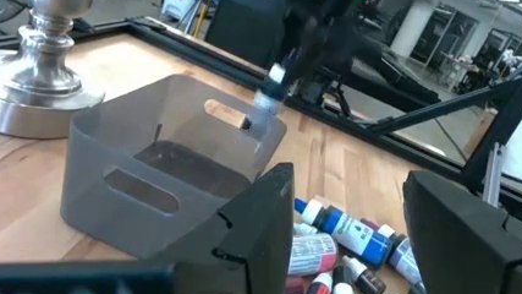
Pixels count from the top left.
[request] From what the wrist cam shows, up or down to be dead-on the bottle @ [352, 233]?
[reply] down
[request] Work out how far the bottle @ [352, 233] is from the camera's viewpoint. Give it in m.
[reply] 0.402 meters
